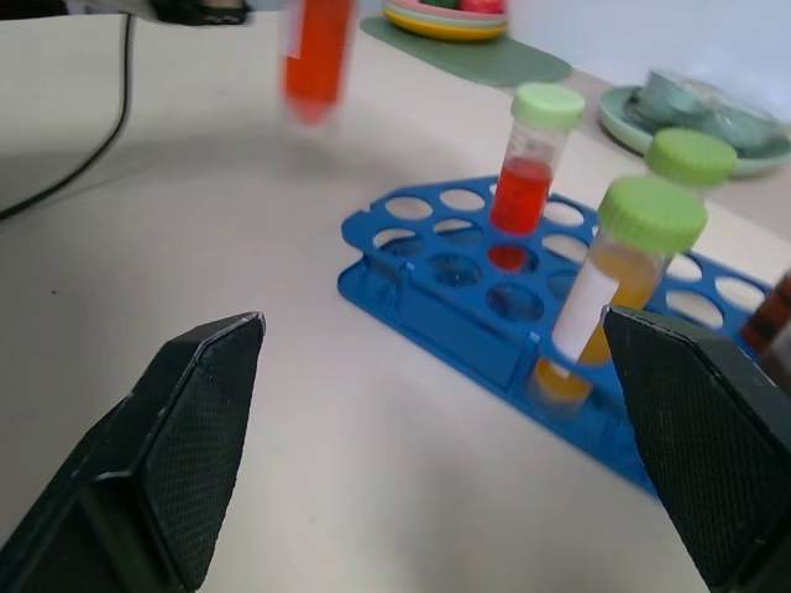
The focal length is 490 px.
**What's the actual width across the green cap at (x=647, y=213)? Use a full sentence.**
Edge to edge, the green cap at (x=647, y=213) spans 3.4 cm.

